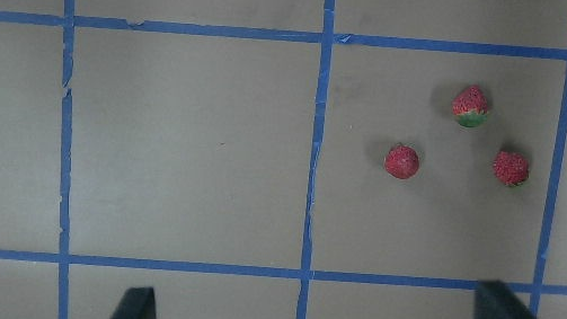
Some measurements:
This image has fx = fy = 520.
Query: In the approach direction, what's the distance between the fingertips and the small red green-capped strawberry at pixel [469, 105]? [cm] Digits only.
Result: 32.3
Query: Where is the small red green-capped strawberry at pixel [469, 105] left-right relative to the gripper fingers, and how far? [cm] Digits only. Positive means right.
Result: 16.4
